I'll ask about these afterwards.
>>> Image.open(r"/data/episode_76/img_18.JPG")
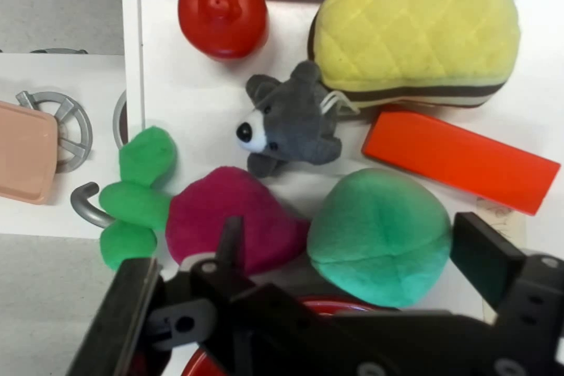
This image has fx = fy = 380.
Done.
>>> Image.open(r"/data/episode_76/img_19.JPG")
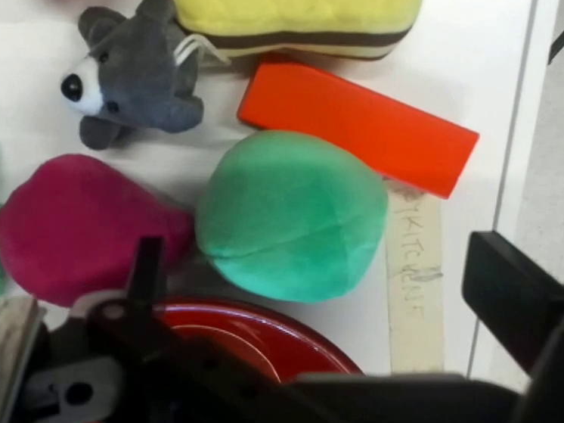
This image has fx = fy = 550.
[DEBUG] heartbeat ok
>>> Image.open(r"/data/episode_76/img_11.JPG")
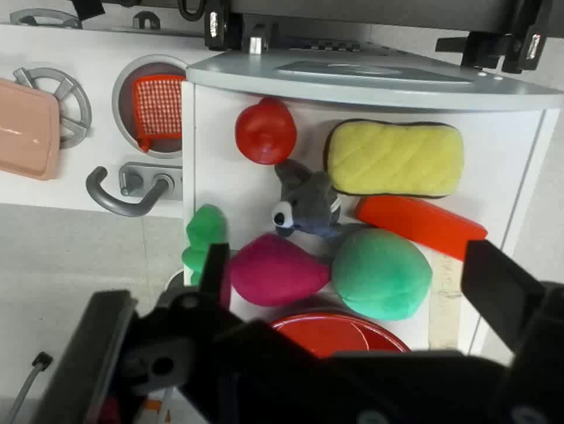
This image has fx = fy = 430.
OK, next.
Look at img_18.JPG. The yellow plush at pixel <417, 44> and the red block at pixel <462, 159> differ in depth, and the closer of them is the yellow plush.
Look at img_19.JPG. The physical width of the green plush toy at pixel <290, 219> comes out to 2.4 in.
